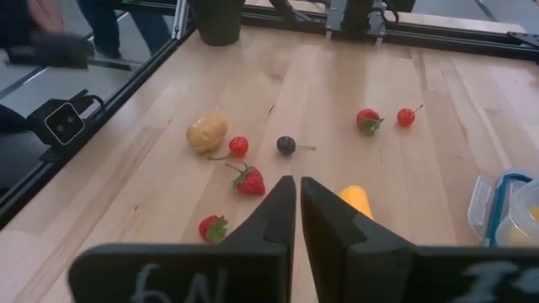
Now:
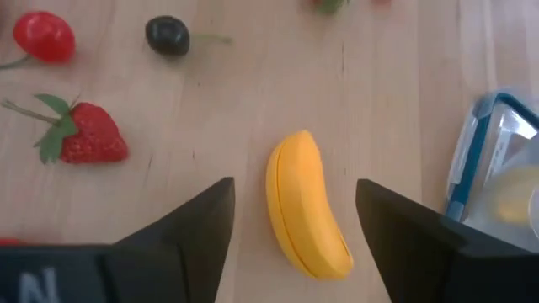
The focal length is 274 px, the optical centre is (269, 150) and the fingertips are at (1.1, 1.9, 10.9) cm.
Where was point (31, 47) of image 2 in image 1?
[234, 150]
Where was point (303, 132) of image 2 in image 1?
[355, 186]
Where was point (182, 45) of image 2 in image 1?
[292, 148]
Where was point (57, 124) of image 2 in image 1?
[242, 174]
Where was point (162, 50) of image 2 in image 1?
[283, 149]
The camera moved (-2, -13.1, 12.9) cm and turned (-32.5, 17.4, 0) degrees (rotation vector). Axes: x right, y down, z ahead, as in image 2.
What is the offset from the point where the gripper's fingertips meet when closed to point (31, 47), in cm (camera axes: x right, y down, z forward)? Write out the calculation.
Same point in image 1: (234, 150)
Lens distortion: small
With the camera's turn undone = (234, 150) rotated by (32.5, -17.4, 0) degrees = (124, -36)
Shift in x = 124 - 31 = 93 px
Pixels from centre = 124 - 269 = -145 px
Depth = (focal length * move right - pixels from centre * move ahead) / shift = (274 * (-2) - (-145) * 12.9) / 93 = (-548 - (-1870.5)) / 93 = 1322.5 / 93 = 14.2 cm
Right of the camera: about -12.5 cm
Down from the camera: about -5.4 cm
From the fingertips = (right, down, depth) - fingertips = (-12.5, -5.4, 14.2) - (1.1, 1.9, 10.9) = (-13.6, -7.3, 3.3) cm
Between the fingers? no
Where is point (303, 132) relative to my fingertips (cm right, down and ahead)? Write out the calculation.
Same point in image 1: (355, 186)
Lens distortion: small
With the camera's turn undone = (355, 186) rotated by (32.5, -17.4, 0) degrees = (271, 23)
Shift in y = 23 - 132 = -109 px
Pixels from centre = 23 - 150 = -127 px
Depth = (focal length * move down - pixels from centre * move ahead) / shift = (274 * (-13.1) - (-127) * 12.9) / (-109) = (-3589.4 - (-1638.3)) / (-109) = -1951.1 / (-109) = 17.9 cm
Right of the camera = (x - centre x) * depth / focal length = (303 - 269) * 17.9 / 274 = 2.2 cm
Down from the camera = (y - centre y) * depth / focal length = (132 - 150) * 17.9 / 274 = -1.2 cm
From the fingertips = (right, down, depth) - fingertips = (2.2, -1.2, 17.9) - (1.1, 1.9, 10.9) = (1.1, -3.1, 7.0) cm
Between the fingers? no
